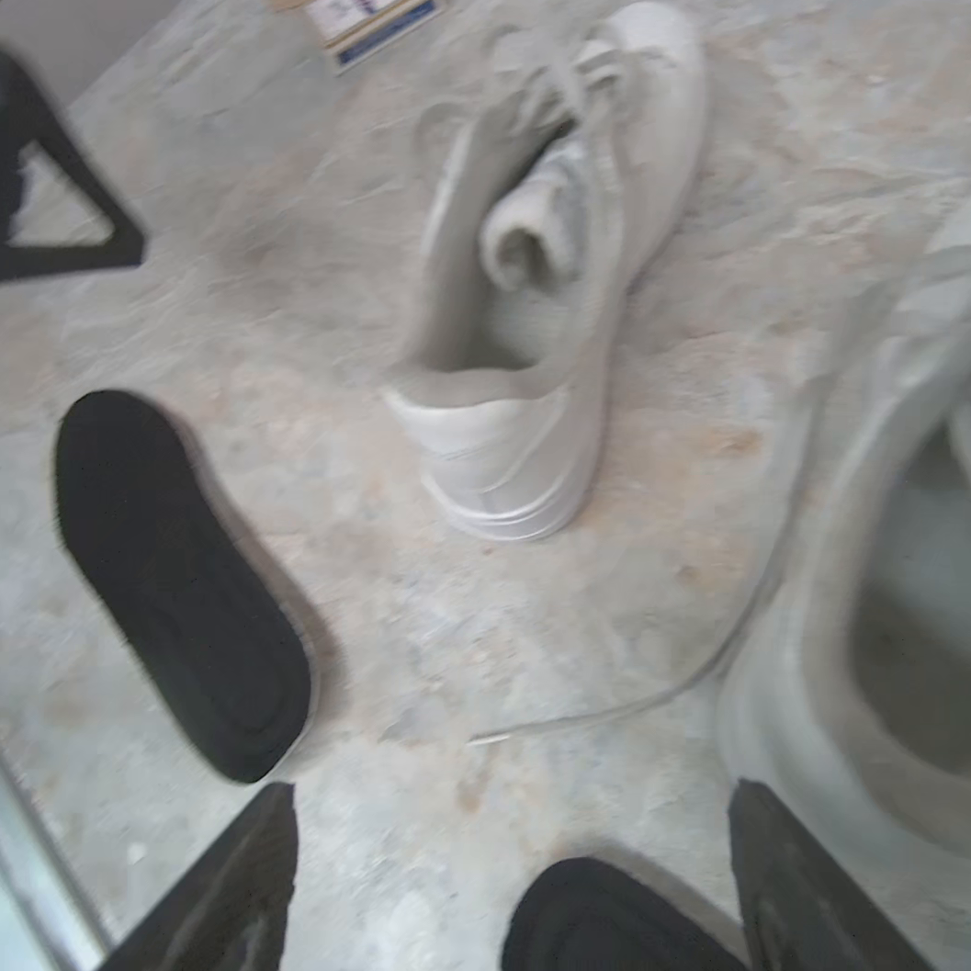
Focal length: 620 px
Sideways, where's the black insole located at (x=204, y=624) compared to the fingertips? In cm, please. No need to be exact. 15 cm left
Forward distance along the gripper's axis, fingertips to the black insole located at (x=204, y=624)? In cm, please. No need to be exact. 17 cm
